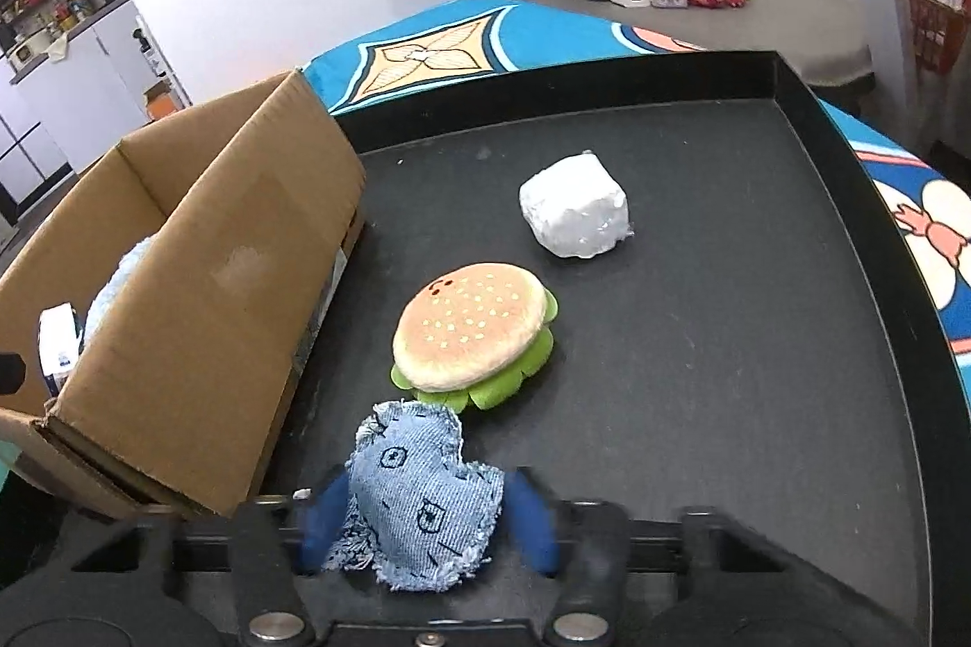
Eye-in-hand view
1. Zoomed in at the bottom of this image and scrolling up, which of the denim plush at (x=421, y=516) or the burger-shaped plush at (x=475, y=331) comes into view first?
the denim plush
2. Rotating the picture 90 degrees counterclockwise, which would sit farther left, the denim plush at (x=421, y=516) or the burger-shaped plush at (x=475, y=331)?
the burger-shaped plush
